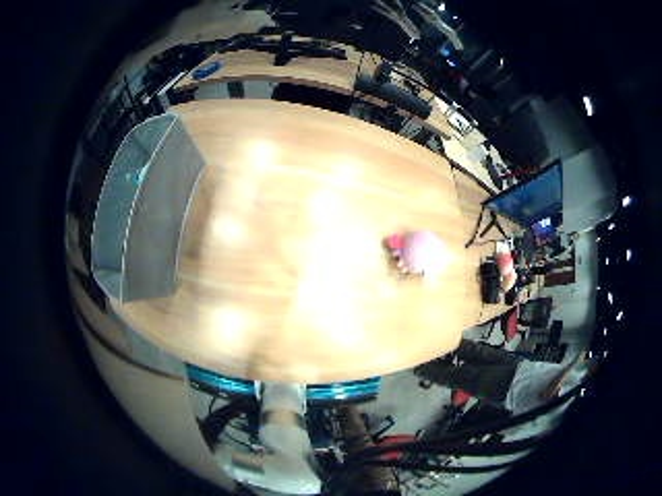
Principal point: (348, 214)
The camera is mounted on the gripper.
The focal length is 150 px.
Comparing pixel 325,112 and pixel 249,195, the more distant object is pixel 325,112.
The distance of pixel 249,356 from pixel 282,193 is about 36.7 cm.
From the lens, pixel 249,356 is about 22.7 cm away.
